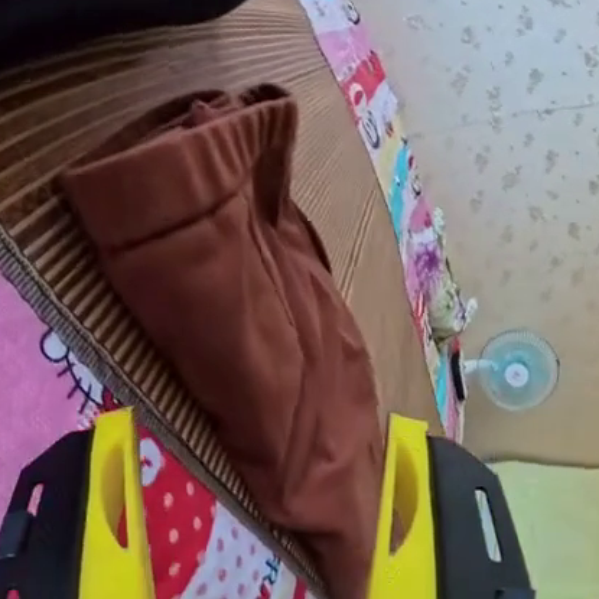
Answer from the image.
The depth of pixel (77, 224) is 8.7 in.
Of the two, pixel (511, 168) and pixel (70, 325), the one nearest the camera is pixel (70, 325).
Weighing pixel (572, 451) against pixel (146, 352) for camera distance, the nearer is pixel (146, 352).
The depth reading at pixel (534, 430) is 94.6 in.
